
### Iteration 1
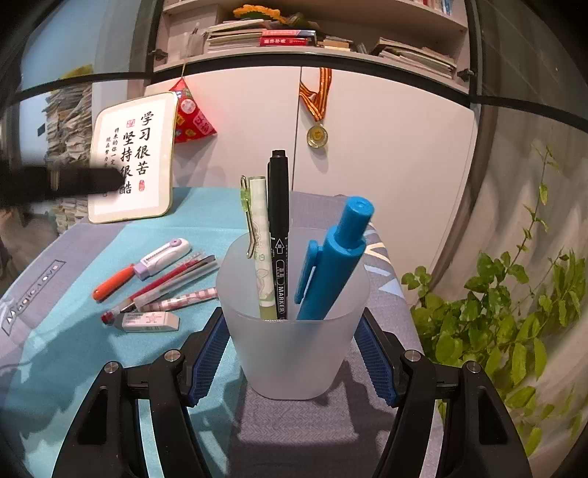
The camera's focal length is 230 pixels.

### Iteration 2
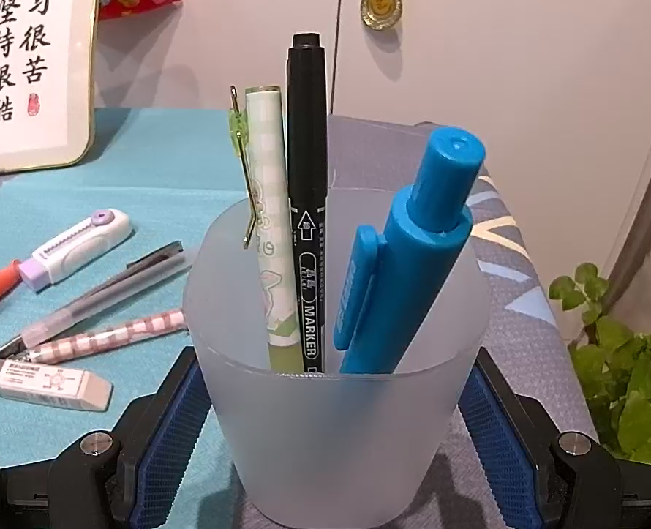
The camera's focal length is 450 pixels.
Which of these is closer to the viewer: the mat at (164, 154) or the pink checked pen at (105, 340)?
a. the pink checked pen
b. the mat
a.
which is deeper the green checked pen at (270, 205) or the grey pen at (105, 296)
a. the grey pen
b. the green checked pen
a.
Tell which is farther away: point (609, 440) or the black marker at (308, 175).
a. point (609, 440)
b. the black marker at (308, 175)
a.
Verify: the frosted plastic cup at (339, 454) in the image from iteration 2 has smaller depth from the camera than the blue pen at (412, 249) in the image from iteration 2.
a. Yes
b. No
b.
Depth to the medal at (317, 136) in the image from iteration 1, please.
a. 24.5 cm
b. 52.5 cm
b.
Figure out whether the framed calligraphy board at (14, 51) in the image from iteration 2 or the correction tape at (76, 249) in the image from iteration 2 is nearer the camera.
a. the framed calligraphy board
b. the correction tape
b.
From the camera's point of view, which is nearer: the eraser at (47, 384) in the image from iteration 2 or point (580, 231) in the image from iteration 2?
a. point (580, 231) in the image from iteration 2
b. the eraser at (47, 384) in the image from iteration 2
b.
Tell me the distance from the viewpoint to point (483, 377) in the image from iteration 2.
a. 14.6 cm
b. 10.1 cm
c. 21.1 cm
b.
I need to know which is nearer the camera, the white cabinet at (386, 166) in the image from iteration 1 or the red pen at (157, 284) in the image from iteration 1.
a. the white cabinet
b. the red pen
b.
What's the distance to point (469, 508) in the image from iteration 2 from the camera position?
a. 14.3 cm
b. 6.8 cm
a.
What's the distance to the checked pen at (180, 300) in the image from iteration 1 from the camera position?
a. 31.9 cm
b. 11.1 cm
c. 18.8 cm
c.
